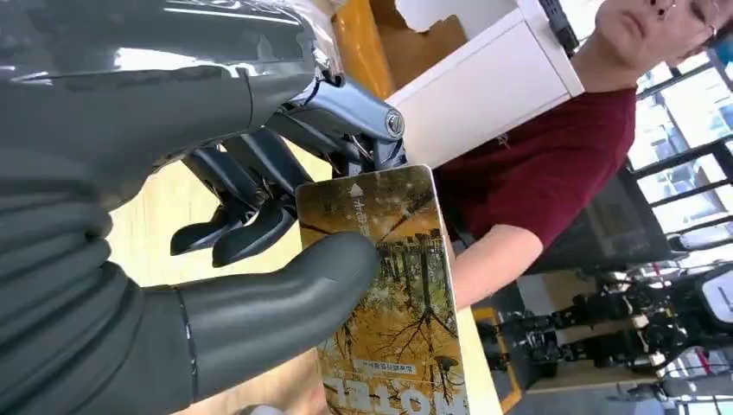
[request] Pixel 560,251 or pixel 551,193, which one's closer?
[reply] pixel 551,193
[request] Distance between pixel 560,251 and pixel 551,193 please
I need it in centimetres. A rough figure will do.
[reply] 33
